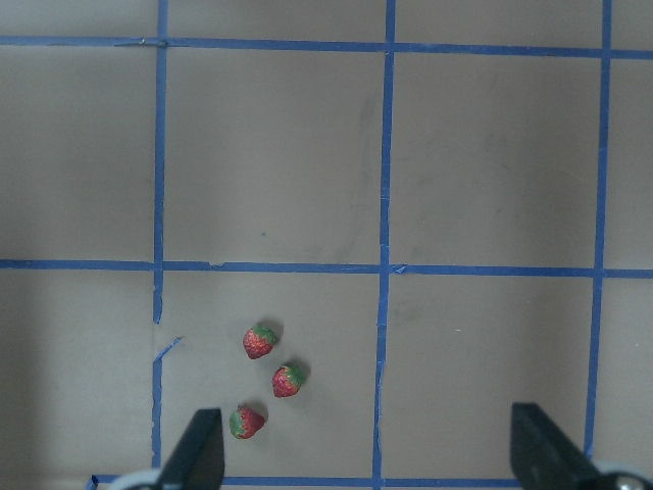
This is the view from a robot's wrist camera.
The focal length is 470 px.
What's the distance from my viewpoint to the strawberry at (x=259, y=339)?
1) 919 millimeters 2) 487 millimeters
2) 487 millimeters

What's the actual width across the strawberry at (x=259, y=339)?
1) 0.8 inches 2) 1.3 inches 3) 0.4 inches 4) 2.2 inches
2) 1.3 inches

